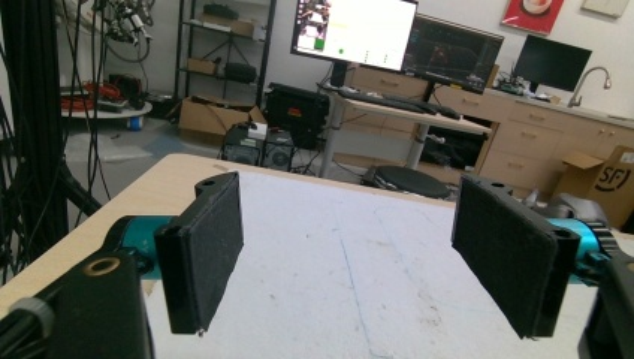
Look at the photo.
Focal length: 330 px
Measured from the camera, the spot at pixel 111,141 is 85.9 inches away.
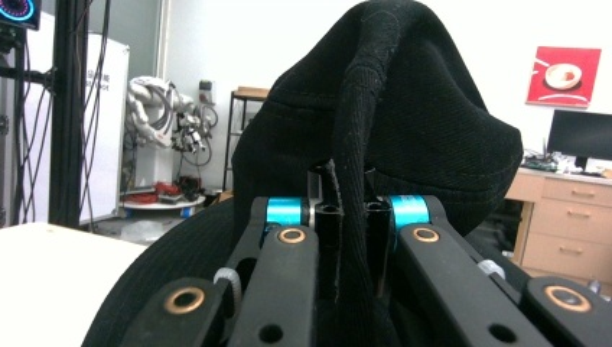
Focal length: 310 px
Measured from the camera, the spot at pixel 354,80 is 3.5 inches away.
